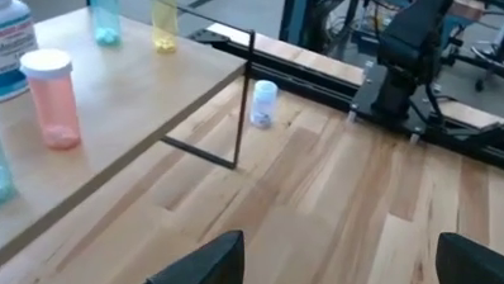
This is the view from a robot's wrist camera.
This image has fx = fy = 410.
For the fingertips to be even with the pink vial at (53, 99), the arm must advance 16.0cm.
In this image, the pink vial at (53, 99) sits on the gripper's left.
